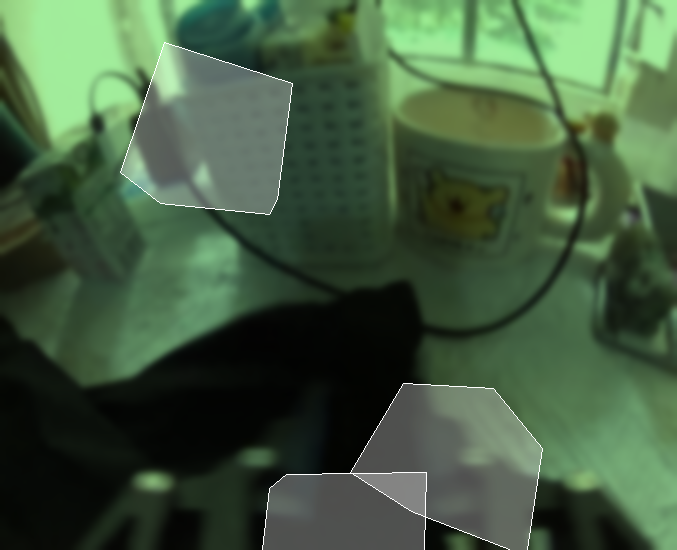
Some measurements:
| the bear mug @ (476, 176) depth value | 14 cm |
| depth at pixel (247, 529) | 5 cm |
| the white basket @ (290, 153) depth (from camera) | 15 cm |
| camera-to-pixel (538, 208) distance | 15 cm |
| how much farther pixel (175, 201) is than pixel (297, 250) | 6 cm |
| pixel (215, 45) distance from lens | 11 cm |
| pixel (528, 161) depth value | 13 cm |
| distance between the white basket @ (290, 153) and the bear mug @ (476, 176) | 8 cm |
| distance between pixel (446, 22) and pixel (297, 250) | 168 cm |
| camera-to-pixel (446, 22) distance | 127 cm |
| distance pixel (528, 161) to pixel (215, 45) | 14 cm |
